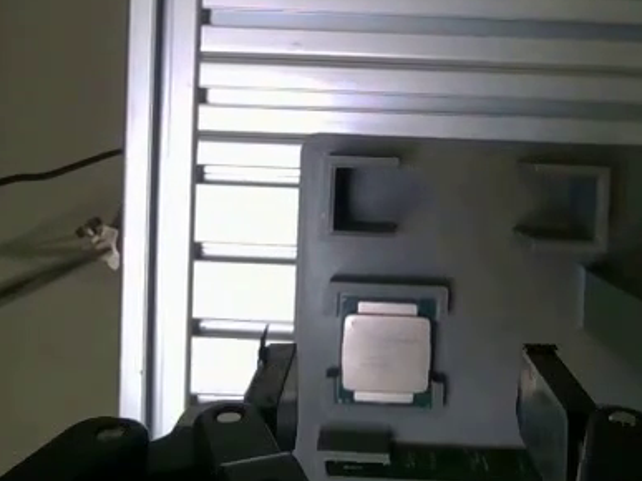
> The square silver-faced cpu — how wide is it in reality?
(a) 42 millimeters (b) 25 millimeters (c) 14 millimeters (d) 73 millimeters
a
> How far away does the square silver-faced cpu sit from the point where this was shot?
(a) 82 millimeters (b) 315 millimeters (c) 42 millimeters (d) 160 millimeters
b
